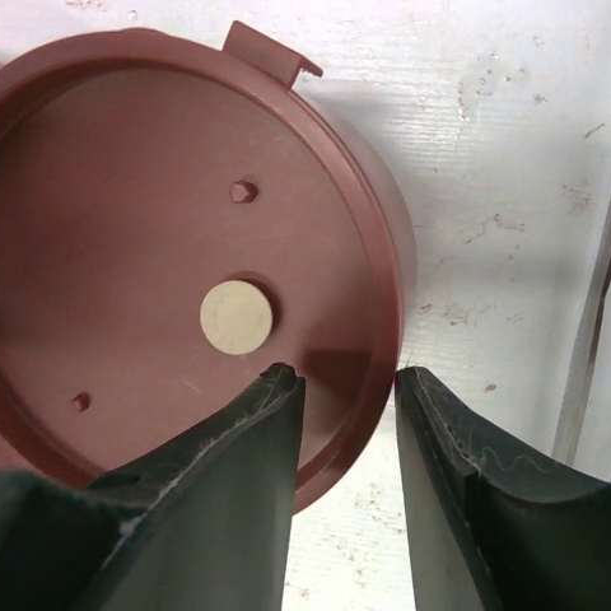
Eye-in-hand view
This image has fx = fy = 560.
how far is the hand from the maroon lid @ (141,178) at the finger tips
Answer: Approximately 7.9 cm
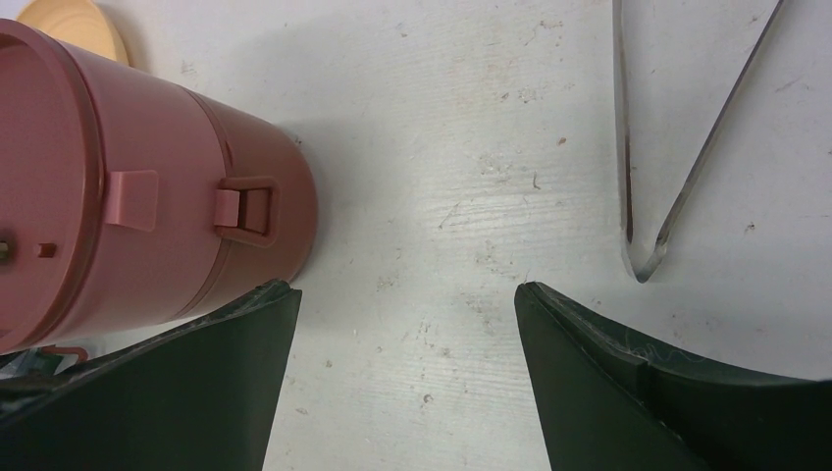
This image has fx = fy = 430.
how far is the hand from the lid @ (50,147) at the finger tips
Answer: Approximately 16.2 cm
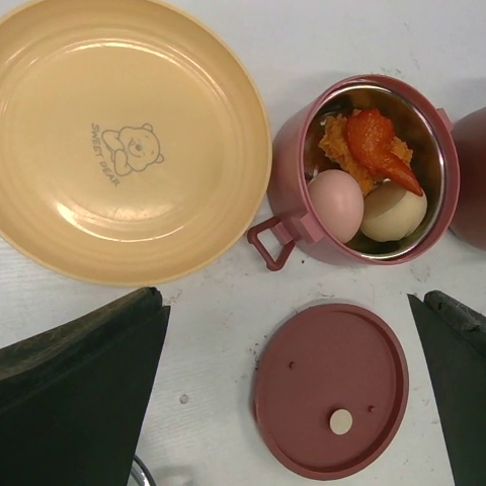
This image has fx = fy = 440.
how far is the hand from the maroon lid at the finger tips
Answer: Approximately 24.3 cm
